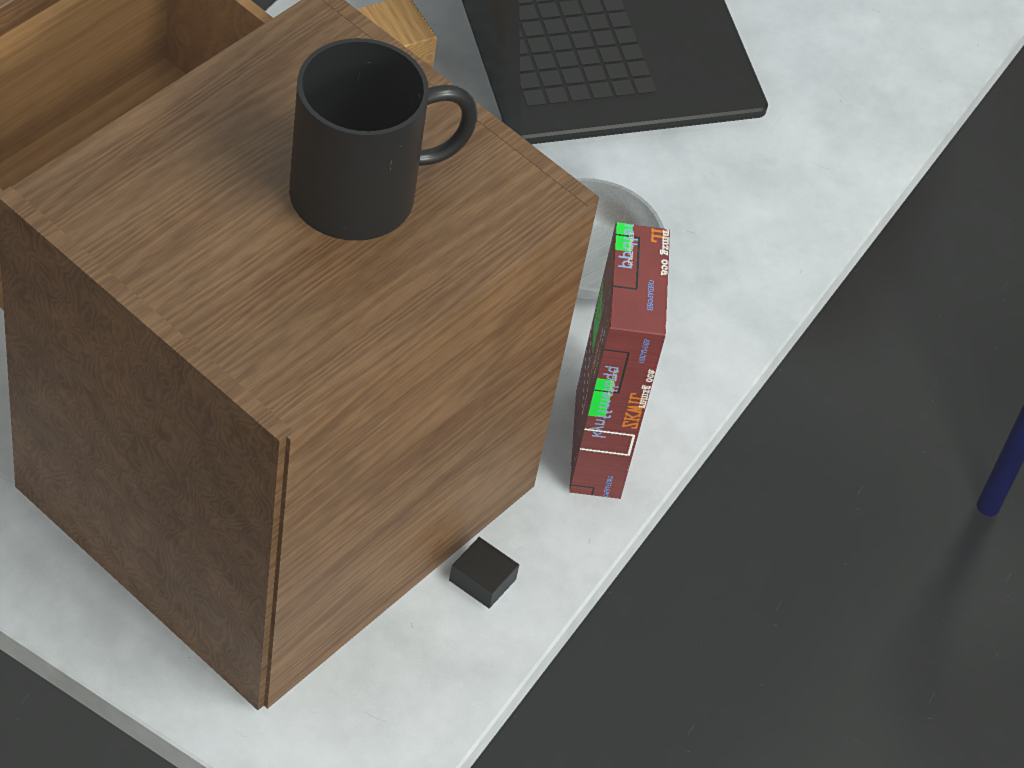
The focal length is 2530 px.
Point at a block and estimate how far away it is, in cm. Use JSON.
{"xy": [484, 572], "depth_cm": 177.3}
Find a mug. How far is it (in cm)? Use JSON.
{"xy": [365, 165], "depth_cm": 150.1}
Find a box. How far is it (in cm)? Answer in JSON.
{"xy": [620, 359], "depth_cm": 171.8}
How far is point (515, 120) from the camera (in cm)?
201.7
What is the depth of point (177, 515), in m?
1.622
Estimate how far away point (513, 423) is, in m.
1.730
